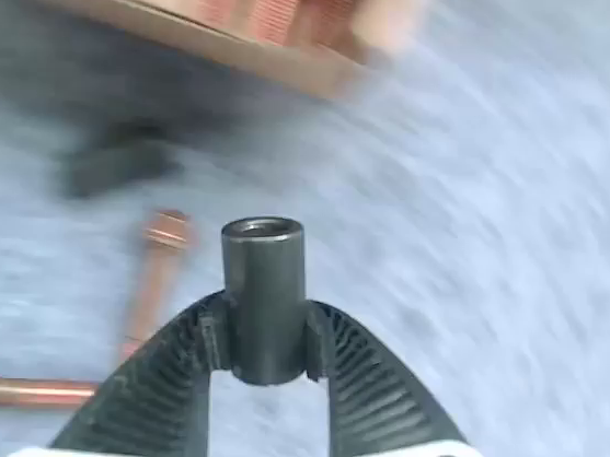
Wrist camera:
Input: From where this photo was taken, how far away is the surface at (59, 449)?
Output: 77 mm or so.
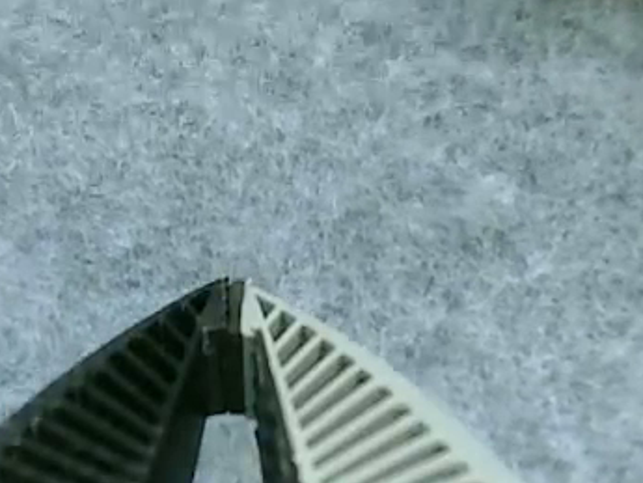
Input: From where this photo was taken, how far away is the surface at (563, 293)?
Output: 140 mm or so.
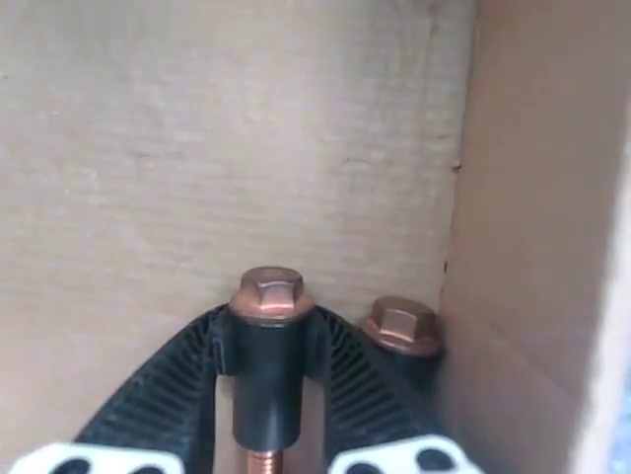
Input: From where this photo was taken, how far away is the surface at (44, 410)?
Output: 150 mm or so.
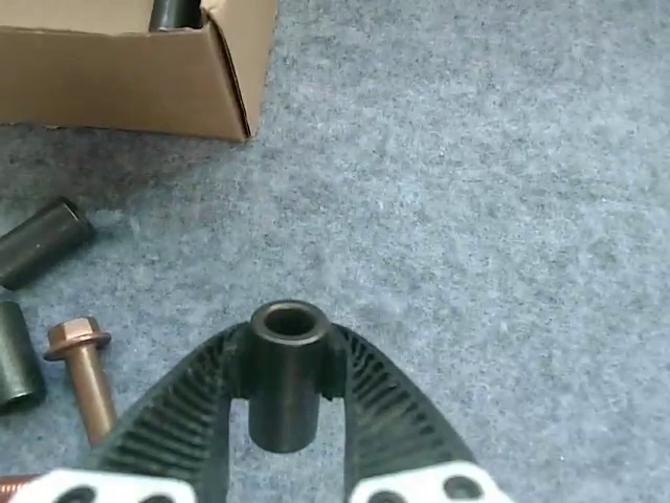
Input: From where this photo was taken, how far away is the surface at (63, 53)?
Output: 145 mm or so.
